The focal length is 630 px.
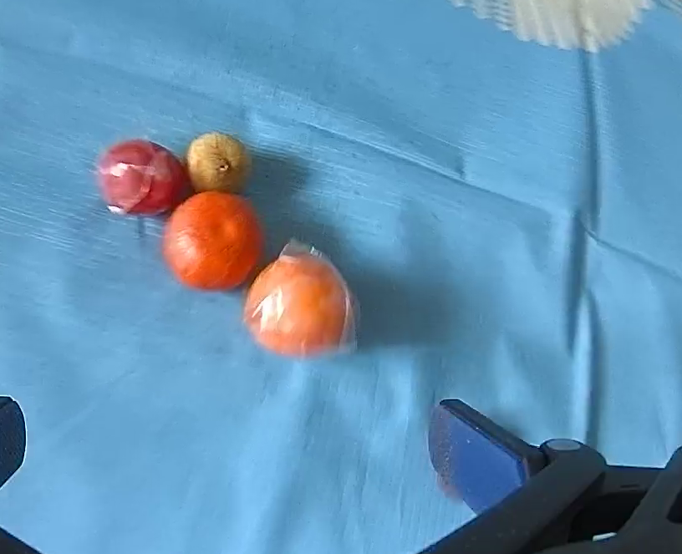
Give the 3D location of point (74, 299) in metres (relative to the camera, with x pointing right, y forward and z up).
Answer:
(-0.098, 0.215, -0.009)

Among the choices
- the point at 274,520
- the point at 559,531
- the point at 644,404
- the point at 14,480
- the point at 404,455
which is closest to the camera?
the point at 559,531

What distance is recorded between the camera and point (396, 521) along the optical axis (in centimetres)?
23.7

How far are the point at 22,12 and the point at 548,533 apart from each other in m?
0.277

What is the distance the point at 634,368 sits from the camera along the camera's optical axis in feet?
0.986

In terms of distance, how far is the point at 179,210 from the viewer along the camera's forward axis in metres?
0.221

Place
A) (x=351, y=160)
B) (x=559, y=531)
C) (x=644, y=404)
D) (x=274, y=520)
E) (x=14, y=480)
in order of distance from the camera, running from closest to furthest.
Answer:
1. (x=559, y=531)
2. (x=14, y=480)
3. (x=274, y=520)
4. (x=351, y=160)
5. (x=644, y=404)

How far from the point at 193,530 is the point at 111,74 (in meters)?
0.188

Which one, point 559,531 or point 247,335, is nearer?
point 559,531

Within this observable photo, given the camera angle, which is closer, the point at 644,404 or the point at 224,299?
the point at 224,299

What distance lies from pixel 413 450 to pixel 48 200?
0.579 feet

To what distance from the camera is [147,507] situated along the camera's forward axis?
0.205m

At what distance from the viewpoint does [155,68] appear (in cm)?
25.0

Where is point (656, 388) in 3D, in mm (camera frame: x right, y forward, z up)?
(173, 304, -60)

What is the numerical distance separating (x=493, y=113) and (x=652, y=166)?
0.121 metres

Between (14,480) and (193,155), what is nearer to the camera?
(14,480)

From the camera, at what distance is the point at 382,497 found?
23.7 centimetres

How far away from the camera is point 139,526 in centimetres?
20.2

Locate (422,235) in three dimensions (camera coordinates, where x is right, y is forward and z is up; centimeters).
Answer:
(3.6, 27.3, 1.8)

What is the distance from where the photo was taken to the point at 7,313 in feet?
0.671

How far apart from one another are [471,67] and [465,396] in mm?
168

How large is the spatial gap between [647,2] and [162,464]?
44.0 centimetres

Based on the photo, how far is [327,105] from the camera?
0.274m
